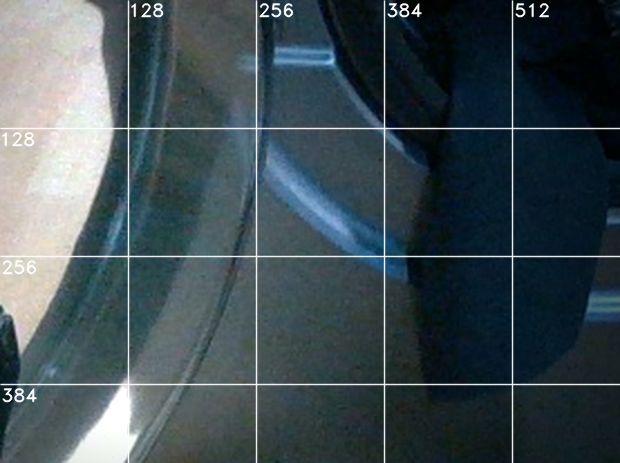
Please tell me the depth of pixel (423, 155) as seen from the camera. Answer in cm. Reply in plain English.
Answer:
I'd say 53.1 centimeters.
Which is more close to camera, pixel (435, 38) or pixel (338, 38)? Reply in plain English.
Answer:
Pixel (338, 38) is the nearer one.
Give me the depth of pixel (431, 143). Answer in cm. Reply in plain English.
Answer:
Around 52.9 centimeters.
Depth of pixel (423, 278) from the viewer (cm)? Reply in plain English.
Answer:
The camera is 53.8 centimeters from pixel (423, 278).
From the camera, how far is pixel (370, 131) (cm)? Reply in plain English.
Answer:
Close to 50.4 centimeters.
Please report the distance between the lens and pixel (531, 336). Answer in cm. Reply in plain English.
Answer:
That's 51.9 centimeters.
